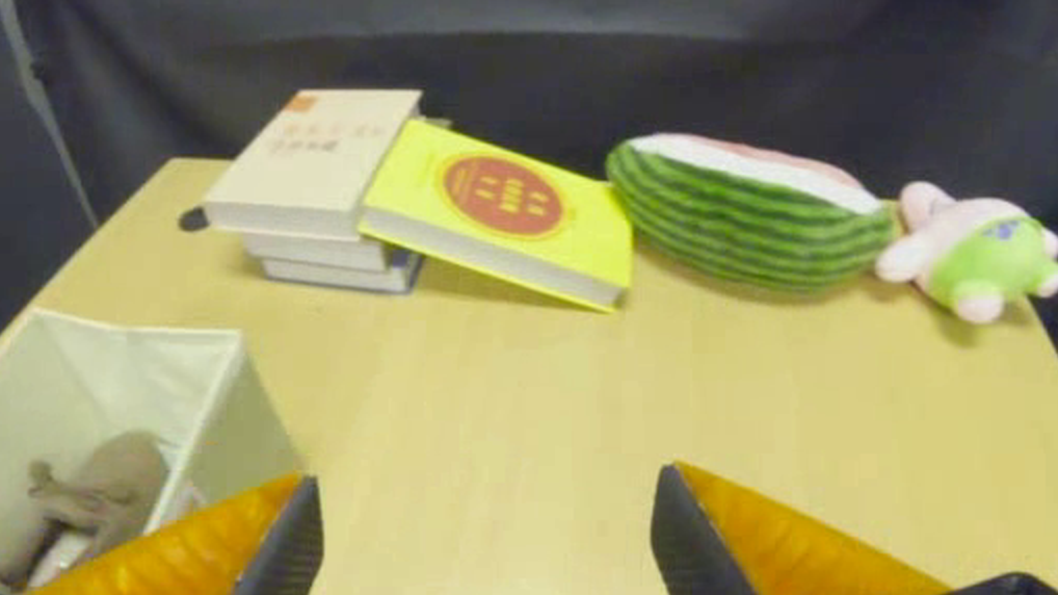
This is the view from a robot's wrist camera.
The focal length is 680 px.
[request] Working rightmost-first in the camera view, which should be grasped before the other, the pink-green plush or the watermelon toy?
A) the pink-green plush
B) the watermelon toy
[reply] A)
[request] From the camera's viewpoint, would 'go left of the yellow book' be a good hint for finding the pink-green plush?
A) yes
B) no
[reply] B)
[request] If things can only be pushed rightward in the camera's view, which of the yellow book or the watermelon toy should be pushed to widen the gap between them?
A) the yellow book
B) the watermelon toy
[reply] B)
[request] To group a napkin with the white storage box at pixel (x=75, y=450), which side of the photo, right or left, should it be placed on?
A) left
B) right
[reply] A)
